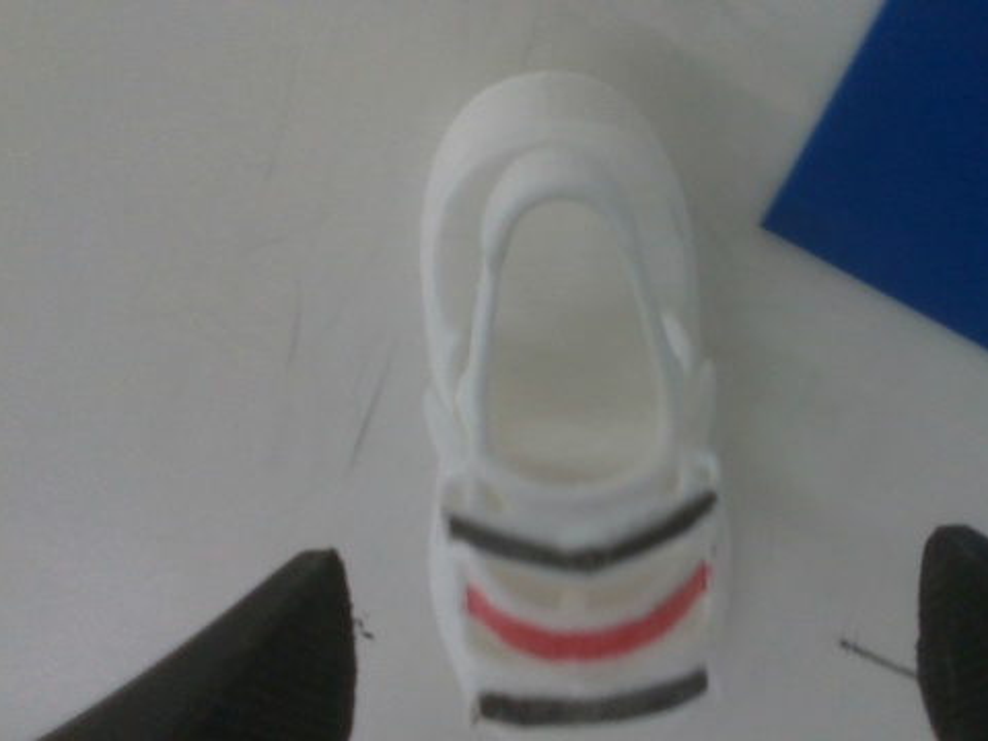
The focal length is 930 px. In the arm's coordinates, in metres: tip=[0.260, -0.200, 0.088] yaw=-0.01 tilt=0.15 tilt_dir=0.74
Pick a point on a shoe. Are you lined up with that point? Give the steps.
Shoe: at (579, 534)
Going straight down, the gripper lands at: (610, 440)
Error right in the picture ≈ -0.008 m
Error up in the picture ≈ -0.011 m
Picture right, in the arm's axes = (cos(yaw), sin(yaw)) = (cos(-0.01), sin(-0.01)) = (1.000, -0.010)
Picture up, in the arm's axes = (-sin(yaw), cos(yaw)) = (0.010, 1.000)
Move = error right × picture right + error up × picture up = -0.008 × (1.000, -0.010) + (-0.011) × (0.010, 1.000) = (-0.008, -0.011) m
Goal = tip + move = (0.260, -0.200) + (-0.008, -0.011) = (0.252, -0.211) m
Distance to move = √((-0.008)² + (-0.011)²) = 0.014 m
Lined up (within 0.02 m)? 0.014 < 0.02, so yes
